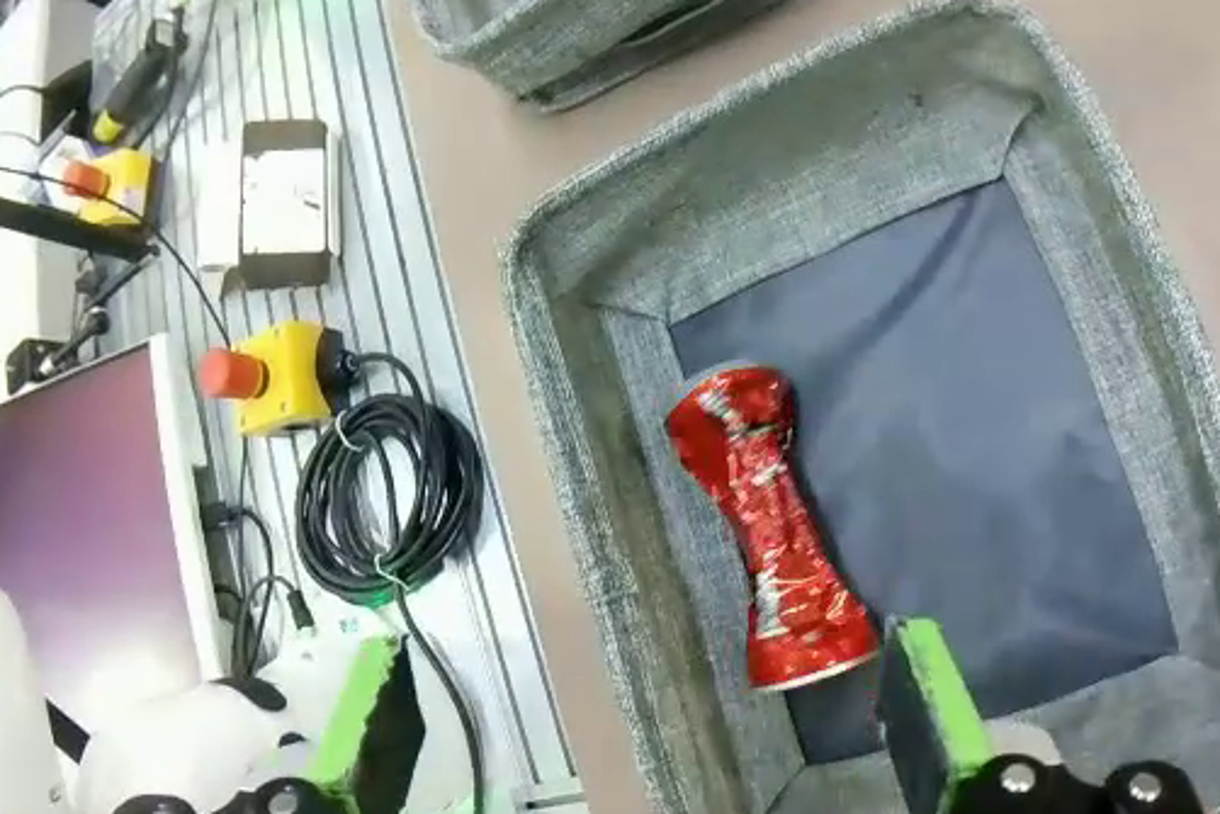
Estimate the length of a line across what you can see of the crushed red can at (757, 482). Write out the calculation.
True size: about 12.2 cm
Edge pixels: (720, 369), (822, 679)
Size in pixels = sqrt((822 - 720)^2 + (679 - 369)^2) = 326 px
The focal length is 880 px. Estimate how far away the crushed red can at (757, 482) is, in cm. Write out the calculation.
Depth = focal length * true size / size in pixels = 880 * 12.2 / 326 = 32.9 cm
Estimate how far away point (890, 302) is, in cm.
34.8
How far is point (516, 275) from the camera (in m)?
0.341
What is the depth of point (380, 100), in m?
0.681
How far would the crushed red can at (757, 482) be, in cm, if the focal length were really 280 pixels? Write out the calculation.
Depth = focal length * true size / size in pixels = 280 * 12.2 / 326 = 10.5 cm
